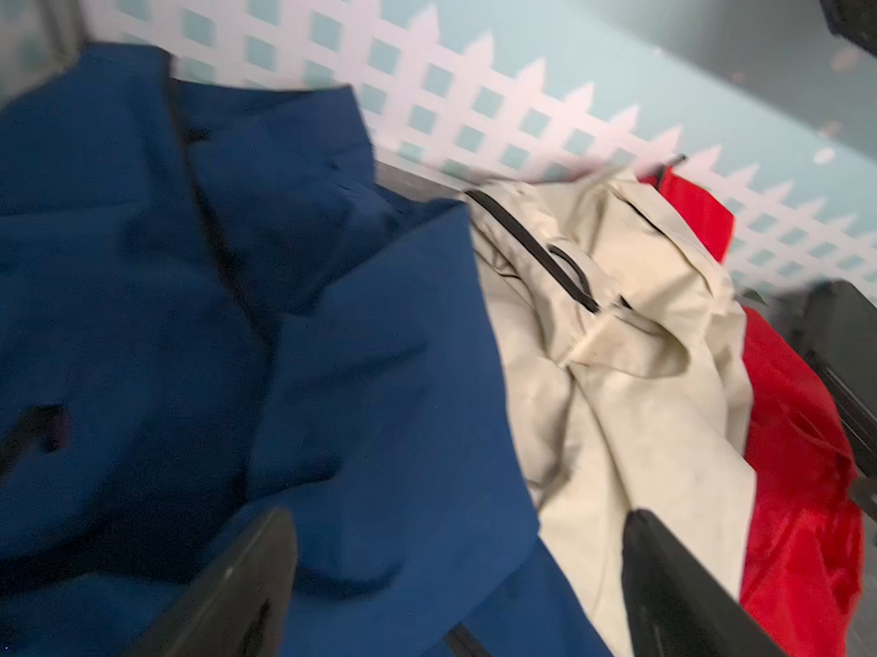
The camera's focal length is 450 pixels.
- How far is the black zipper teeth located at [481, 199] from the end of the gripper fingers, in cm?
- About 35.1 cm
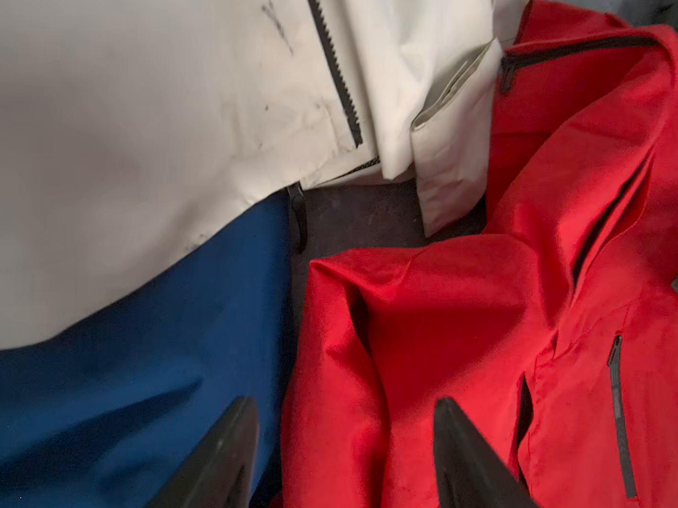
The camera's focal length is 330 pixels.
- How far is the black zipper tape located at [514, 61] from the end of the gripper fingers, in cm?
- About 26.9 cm
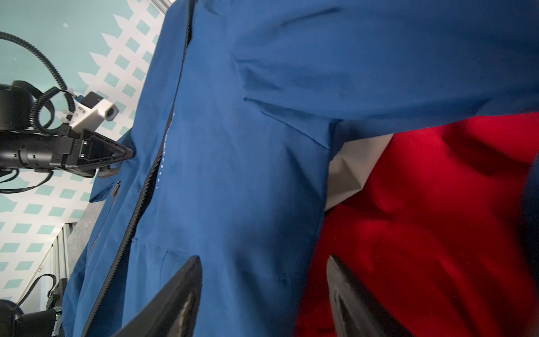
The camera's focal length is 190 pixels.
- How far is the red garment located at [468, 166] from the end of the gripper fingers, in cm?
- About 12.1 cm
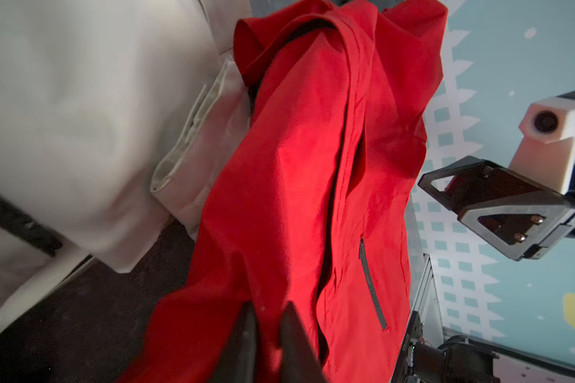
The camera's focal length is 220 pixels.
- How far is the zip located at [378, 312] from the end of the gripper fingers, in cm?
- About 34.2 cm
